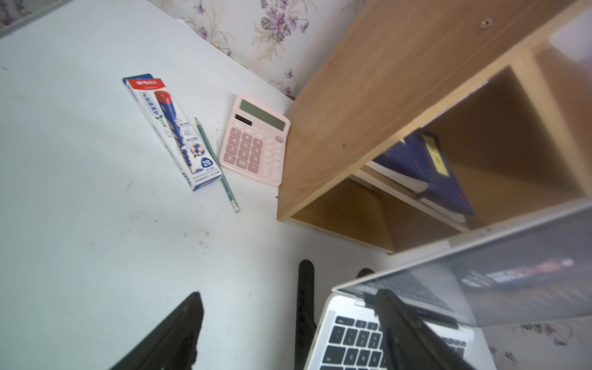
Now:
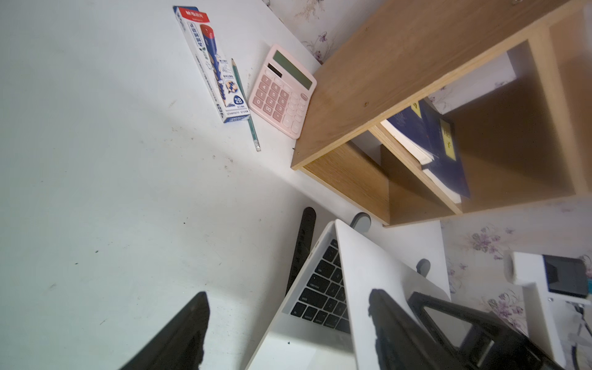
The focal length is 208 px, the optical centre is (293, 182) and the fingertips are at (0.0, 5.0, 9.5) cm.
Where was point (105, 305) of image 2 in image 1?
out of view
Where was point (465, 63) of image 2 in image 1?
[445, 97]
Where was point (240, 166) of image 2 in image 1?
[219, 237]
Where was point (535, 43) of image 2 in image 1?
[518, 67]
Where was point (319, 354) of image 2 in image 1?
out of view
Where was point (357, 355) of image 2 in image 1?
out of view
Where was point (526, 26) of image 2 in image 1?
[504, 53]
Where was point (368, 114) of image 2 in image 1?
[348, 158]
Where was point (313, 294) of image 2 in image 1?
out of view
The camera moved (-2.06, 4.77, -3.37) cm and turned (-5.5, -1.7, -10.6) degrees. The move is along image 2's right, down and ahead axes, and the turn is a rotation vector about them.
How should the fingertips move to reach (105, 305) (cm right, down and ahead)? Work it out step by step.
In image 1: out of view, so can't triangulate
Depth ≈ 20.5 cm
Right of the camera ≈ -18.6 cm
Down from the camera ≈ 11.4 cm
Offset = (right, down, depth) − fingertips = (-18.6, 11.4, 20.5) − (0.0, 5.0, 9.5) = (-18.6, 6.4, 11.0) cm
If I closed now, would that point be between the fingertips? no
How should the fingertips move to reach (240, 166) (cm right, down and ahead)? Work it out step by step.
In image 1: (219, 237)
Lens distortion: small, but non-square pixels can throw off triangulation
Depth ≈ 33.6 cm
Right of the camera ≈ -8.5 cm
Down from the camera ≈ -2.3 cm
Offset = (right, down, depth) − fingertips = (-8.5, -2.3, 33.6) − (0.0, 5.0, 9.5) = (-8.5, -7.3, 24.1) cm
If I closed now, would that point be between the fingertips? no
